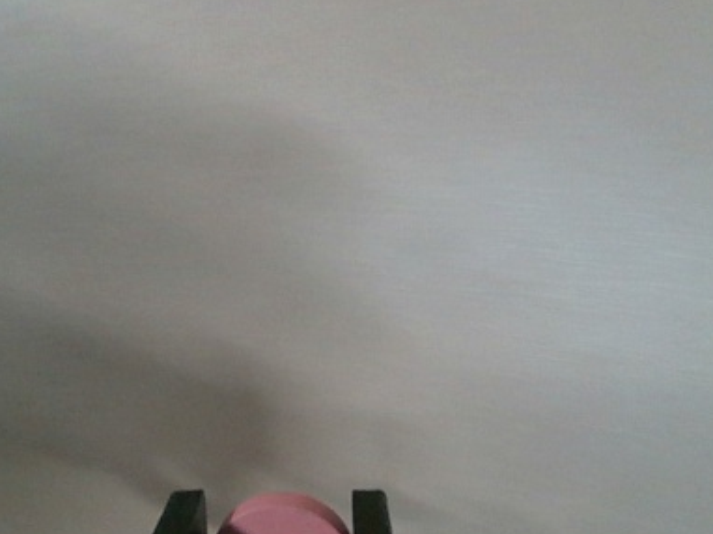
1. i need the depth for the point at (370,527)
Answer in mm. A rough figure will do. Return JSON.
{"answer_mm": 141}
2. If you measured straight from the point at (135,213) to the point at (590,10) with a ruler, what would you get? Answer in mm. A rough figure will do. Return JSON.
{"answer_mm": 135}
3. Camera-to-point at (96,372) range? Answer in mm. A rough figure will do. Return JSON.
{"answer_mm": 197}
4. Could you estimate how far the point at (501,211) is from the camera? Answer in mm. A rough figure will do. Return JSON.
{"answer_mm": 201}
5. Depth reading at the point at (613,297)? Answer in mm. A rough figure will do. Return JSON.
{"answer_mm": 206}
6. the depth at the point at (135,213)? Answer in mm. A rough figure will do. Return JSON.
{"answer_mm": 194}
